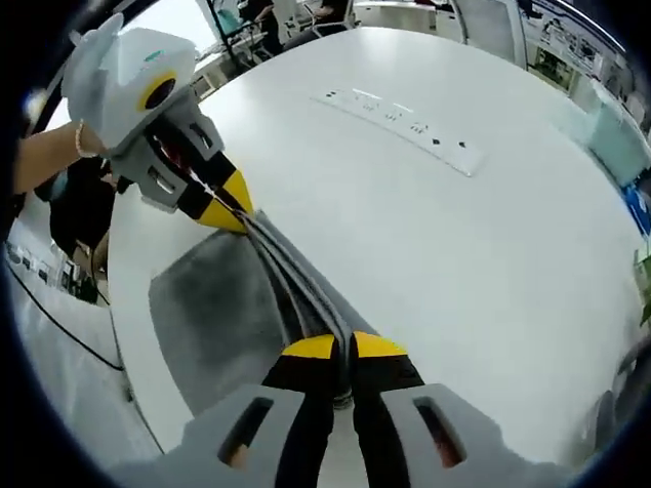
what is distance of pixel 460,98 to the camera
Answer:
23.4 cm
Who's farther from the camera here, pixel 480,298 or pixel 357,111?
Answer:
pixel 357,111
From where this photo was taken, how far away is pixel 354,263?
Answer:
17.3 cm
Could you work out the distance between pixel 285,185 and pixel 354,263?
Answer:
11.9 cm
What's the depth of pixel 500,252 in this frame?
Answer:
14.4 cm
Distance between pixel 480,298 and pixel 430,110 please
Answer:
25.2 cm
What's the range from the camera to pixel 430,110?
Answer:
23.4 cm
